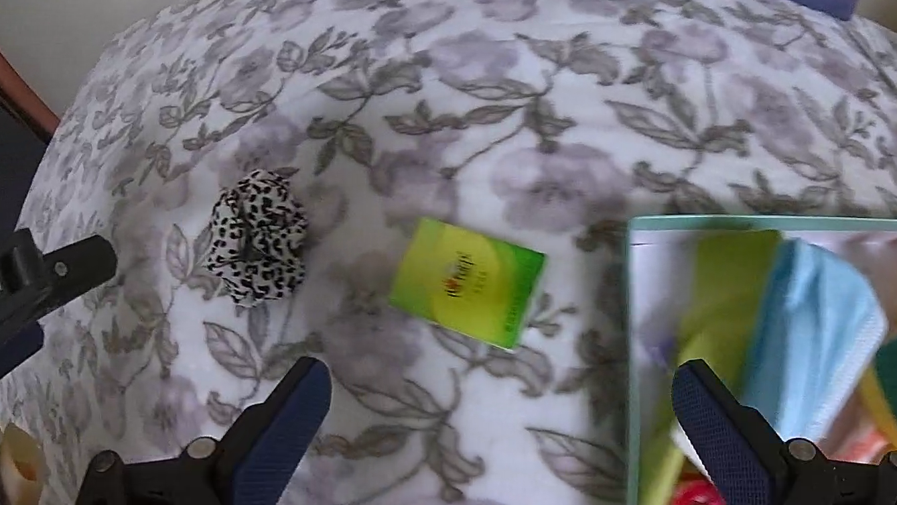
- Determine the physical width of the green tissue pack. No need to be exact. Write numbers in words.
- six centimetres
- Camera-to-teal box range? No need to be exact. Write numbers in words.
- eighteen centimetres
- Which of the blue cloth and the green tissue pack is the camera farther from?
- the green tissue pack
